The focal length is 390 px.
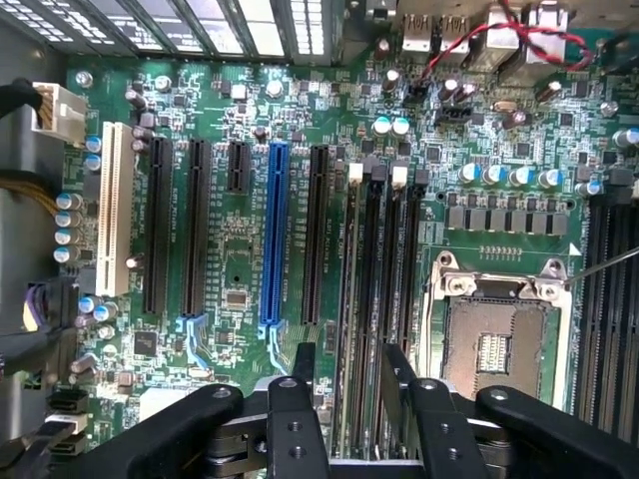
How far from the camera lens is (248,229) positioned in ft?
0.673

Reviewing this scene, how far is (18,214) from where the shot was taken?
18.7 centimetres

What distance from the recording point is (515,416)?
92 mm

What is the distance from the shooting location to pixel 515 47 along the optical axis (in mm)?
172

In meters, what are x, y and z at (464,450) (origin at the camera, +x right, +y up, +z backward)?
(0.029, -0.041, -0.077)

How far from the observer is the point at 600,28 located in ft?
0.605

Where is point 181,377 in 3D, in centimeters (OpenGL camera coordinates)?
(-7.3, -7.1, -20.8)

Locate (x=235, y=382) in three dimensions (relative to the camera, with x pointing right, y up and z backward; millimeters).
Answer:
(-44, -73, -207)

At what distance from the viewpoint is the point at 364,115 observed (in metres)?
0.202

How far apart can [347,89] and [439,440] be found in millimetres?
171

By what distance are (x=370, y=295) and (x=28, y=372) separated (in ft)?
0.517

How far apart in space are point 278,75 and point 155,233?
0.336 ft

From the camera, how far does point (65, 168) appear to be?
0.672ft

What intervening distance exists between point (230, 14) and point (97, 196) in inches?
4.46

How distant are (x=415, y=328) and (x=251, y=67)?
0.524ft

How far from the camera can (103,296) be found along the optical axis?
0.205 m

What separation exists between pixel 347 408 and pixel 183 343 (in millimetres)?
93

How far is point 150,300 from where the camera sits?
0.654 feet
